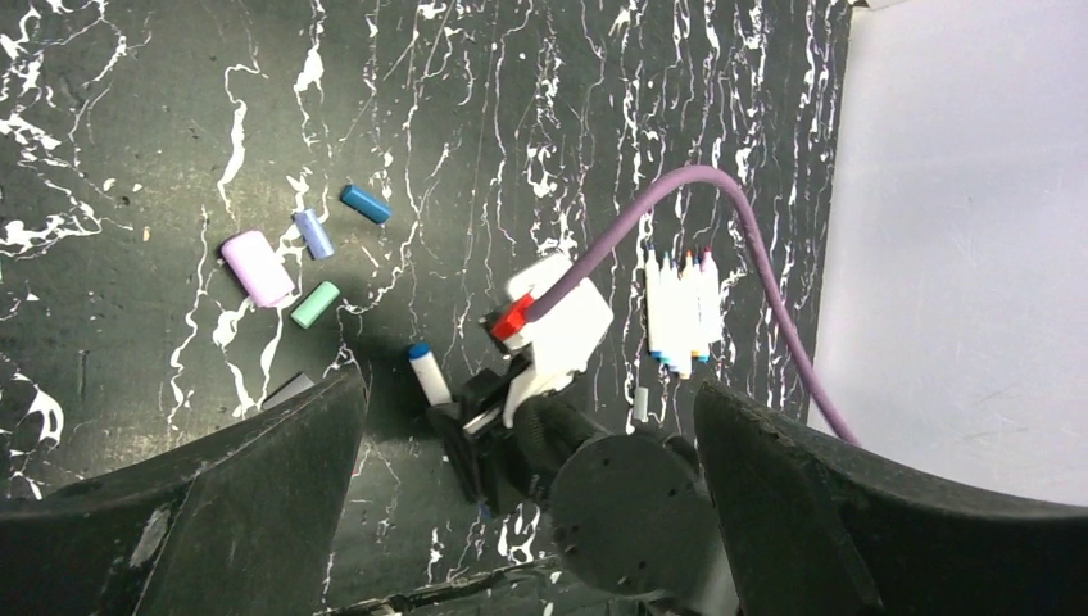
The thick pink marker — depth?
30.6 cm
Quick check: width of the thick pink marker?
2.4 cm
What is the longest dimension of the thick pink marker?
4.1 cm
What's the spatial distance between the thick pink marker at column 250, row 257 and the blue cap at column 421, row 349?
12.7 cm
